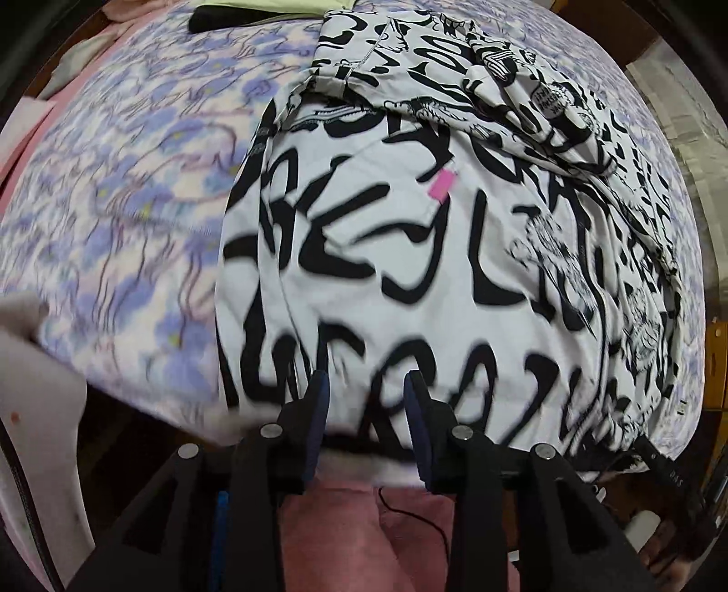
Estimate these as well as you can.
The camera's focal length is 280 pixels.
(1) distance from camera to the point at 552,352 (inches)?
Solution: 6.6 in
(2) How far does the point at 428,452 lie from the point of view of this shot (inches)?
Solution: 3.0 in
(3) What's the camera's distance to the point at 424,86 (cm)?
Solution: 20.4 cm
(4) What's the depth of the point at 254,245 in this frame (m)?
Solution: 0.167 m
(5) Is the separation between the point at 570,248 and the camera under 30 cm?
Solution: Yes
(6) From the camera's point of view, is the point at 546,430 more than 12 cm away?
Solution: Yes
